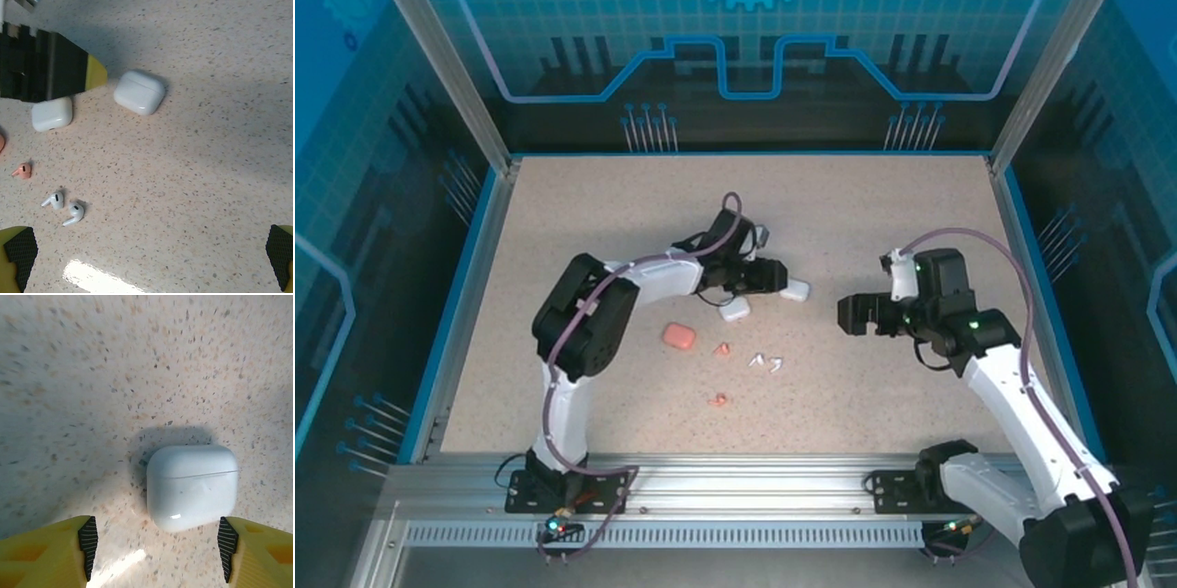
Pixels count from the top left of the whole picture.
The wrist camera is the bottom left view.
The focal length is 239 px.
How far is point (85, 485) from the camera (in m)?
0.109
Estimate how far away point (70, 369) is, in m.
0.105
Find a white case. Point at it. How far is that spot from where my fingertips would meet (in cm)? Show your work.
Where the fingertips would meet: pixel (157, 528), depth ≈ 9.3 cm
White case: pixel (191, 487), depth ≈ 11.8 cm
Forward = object depth − fingertip depth = 11.8 − 9.3 = 2.5 cm
Right of the fingertips ≈ 1.7 cm
Down from the fingertips ≈ -1.1 cm
Straight-line distance = √(forward² + right² + down²) = √(2.5² + 1.7² + (-1.1)²) = 3.2 cm
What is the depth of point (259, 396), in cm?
18.5
